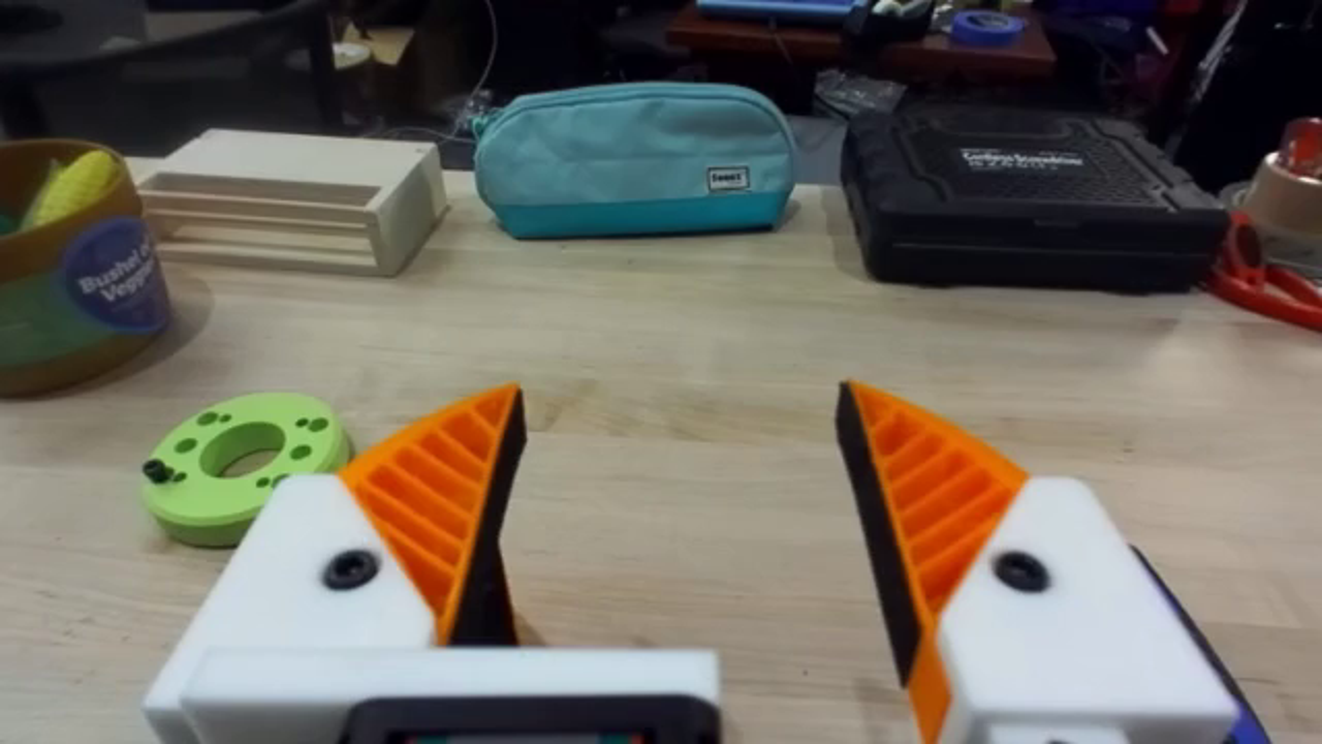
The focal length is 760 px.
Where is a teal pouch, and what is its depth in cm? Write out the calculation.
Location: (628, 153)
Edges: (473, 164), (795, 154)
Span in the image = sqrt((795 - 473)^2 + (164 - 154)^2) = 322 px
Actual span ≈ 23.9 cm
Distance = focal length * actual span / span in the image = 760 * 23.9 / 322 = 56.4 cm
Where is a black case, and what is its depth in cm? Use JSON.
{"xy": [1033, 187], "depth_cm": 50.6}
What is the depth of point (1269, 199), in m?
0.533
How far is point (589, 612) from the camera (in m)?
0.322
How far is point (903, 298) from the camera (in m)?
0.511
